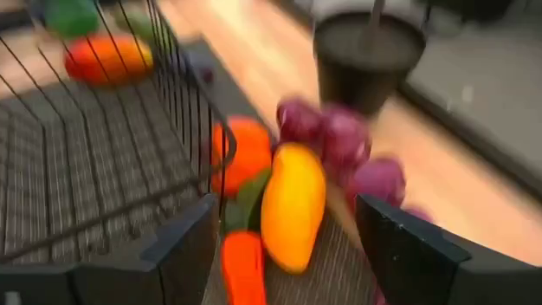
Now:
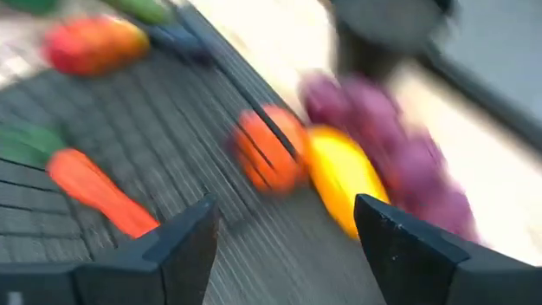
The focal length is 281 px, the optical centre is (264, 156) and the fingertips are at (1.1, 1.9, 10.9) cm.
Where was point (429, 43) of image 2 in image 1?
[409, 76]
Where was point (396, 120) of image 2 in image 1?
[363, 145]
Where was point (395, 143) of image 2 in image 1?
[357, 163]
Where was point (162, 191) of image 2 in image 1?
[133, 189]
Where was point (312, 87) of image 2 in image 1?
[285, 105]
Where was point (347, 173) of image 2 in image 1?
[305, 187]
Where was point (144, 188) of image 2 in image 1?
[118, 186]
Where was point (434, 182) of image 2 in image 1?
[393, 200]
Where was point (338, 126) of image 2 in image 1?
[306, 144]
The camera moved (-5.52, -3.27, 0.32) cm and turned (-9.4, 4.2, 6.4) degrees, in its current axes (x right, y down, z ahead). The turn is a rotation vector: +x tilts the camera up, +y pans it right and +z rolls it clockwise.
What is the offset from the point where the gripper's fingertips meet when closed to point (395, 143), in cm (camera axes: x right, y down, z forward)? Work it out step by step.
In image 1: (357, 163)
Lens distortion: small
Without the rotation = (357, 163) rotated by (9.4, -4.2, -6.4) degrees = (333, 108)
Disparity in x = 333 - 395 = -62 px
Pixels from centre = 333 - 264 = 69 px
Depth = (focal length * move right - pixels from centre * move ahead) / disparity = (281 * (-5.52) - 69 * 0.32) / (-62) = (-1551.12 - 22.08) / (-62) = -1573.2 / (-62) = 25.4 cm
Right of the camera = (x - centre x) * depth / focal length = (395 - 264) * 25.4 / 281 = 11.8 cm
Down from the camera = (y - centre y) * depth / focal length = (143 - 156) * 25.4 / 281 = -1.2 cm
From the fingertips = (right, down, depth) - fingertips = (11.8, -1.2, 25.4) - (1.1, 1.9, 10.9) = (10.7, -3.1, 14.5) cm
If I closed now, would that point be between the fingertips? no
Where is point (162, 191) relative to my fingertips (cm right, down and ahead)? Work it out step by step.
In image 1: (133, 189)
Lens distortion: small
Without the rotation = (133, 189) rotated by (9.4, -4.2, -6.4) degrees = (111, 159)
Disparity in x = 111 - 162 = -51 px
Pixels from centre = 111 - 264 = -153 px
Depth = (focal length * move right - pixels from centre * move ahead) / disparity = (281 * (-5.52) - (-153) * 0.32) / (-51) = (-1551.12 - (-48.96)) / (-51) = -1502.16 / (-51) = 29.5 cm
Right of the camera = (x - centre x) * depth / focal length = (162 - 264) * 29.5 / 281 = -10.7 cm
Down from the camera = (y - centre y) * depth / focal length = (191 - 156) * 29.5 / 281 = 3.7 cm
From the fingertips = (right, down, depth) - fingertips = (-10.7, 3.7, 29.5) - (1.1, 1.9, 10.9) = (-11.8, 1.8, 18.6) cm
If I closed now, would that point be between the fingertips? no
